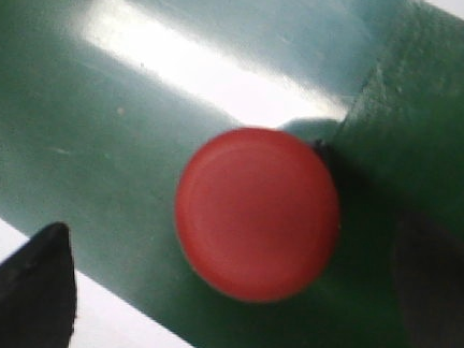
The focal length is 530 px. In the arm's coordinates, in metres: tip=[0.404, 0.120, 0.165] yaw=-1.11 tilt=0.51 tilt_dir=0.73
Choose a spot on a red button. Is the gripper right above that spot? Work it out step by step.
Red button: at (257, 206)
Going straight down, the gripper lands at: (249, 252)
Offset right in the picture ≈ 0.002 m
Offset up in the picture ≈ 0.010 m
Picture right, in the arm's axes = (cos(yaw), sin(yaw)) = (cos(-1.11), sin(-1.11)) = (0.445, -0.896)
Picture up, in the arm's axes = (-sin(yaw), cos(yaw)) = (0.896, 0.445)
Move = offset right × picture right + offset up × picture up = 0.002 × (0.445, -0.896) + 0.010 × (0.896, 0.445) = (0.010, 0.003) m
Target = tip + move = (0.404, 0.120) + (0.010, 0.003) = (0.414, 0.123) m
Distance to move = √(0.010² + 0.003²) = 0.010 m
Lined up (within 0.02 m)? 0.010 < 0.02, so yes
